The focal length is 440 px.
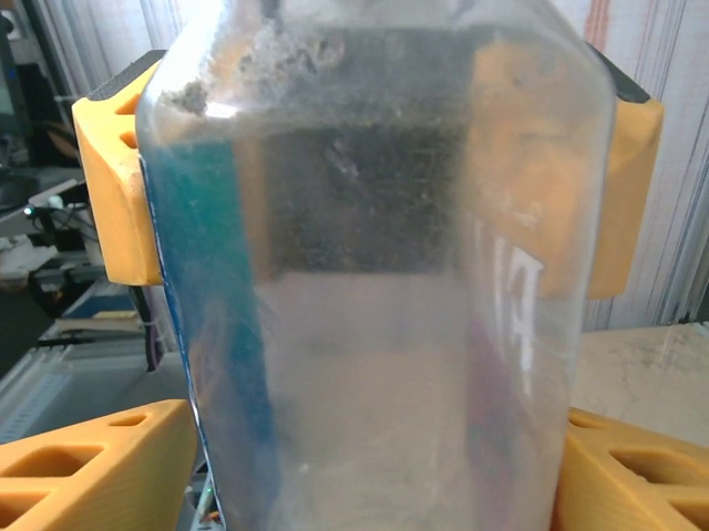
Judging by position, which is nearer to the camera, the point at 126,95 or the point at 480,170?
the point at 480,170

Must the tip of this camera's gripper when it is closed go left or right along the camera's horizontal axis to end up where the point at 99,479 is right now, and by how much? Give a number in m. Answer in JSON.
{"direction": "left", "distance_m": 0.037}

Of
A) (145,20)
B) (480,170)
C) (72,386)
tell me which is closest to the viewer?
(480,170)

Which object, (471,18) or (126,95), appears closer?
(471,18)

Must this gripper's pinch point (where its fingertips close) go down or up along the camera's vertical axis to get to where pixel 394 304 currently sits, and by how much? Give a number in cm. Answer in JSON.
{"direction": "up", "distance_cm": 2.8}

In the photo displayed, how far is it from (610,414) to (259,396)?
0.73 m

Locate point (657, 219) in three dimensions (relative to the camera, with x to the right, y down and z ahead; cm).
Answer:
(53.9, -7.7, 76.3)

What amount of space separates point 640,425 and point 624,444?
2.266 feet

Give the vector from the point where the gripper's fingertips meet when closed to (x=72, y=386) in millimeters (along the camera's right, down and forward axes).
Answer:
(-520, 196, 710)

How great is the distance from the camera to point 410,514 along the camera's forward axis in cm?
6.6

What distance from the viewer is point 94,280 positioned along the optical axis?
1.17 m

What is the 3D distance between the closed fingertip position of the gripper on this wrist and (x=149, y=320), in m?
0.80

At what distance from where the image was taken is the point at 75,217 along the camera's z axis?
2.288 feet

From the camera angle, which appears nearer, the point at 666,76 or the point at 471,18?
the point at 471,18

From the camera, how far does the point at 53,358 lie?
0.88 meters

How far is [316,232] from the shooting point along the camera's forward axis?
0.06 m

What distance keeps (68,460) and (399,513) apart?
5.6 centimetres

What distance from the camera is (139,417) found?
82mm

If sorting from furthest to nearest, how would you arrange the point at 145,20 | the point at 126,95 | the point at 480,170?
the point at 145,20 > the point at 126,95 > the point at 480,170

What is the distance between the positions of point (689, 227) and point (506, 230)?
3.008 feet

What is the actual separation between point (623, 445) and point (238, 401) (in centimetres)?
6.2

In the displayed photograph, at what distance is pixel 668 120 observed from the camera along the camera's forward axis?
2.240 ft

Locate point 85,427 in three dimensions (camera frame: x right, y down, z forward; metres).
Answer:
(-0.047, 0.029, 0.077)

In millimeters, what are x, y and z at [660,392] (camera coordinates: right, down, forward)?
(477, 200, 668)

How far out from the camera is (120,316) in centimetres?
97.6

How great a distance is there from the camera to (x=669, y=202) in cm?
74.8
